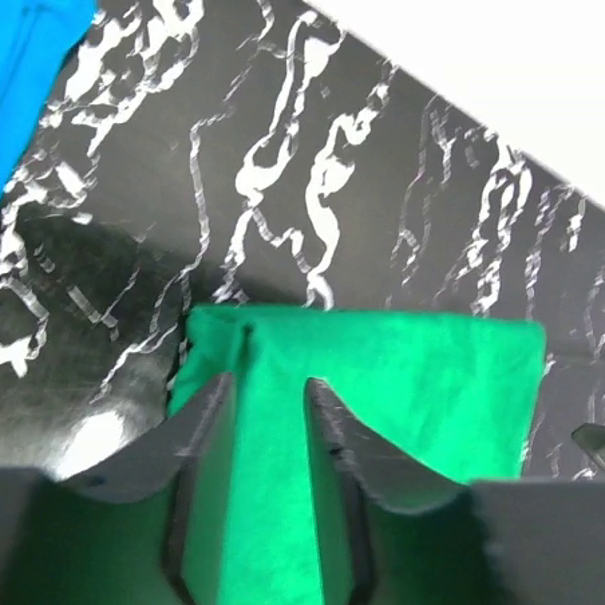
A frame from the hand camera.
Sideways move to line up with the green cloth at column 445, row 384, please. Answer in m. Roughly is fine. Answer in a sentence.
Taken left-right from the claw, the green cloth at column 445, row 384 is located 0.09 meters right.

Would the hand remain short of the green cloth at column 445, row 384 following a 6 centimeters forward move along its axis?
Yes

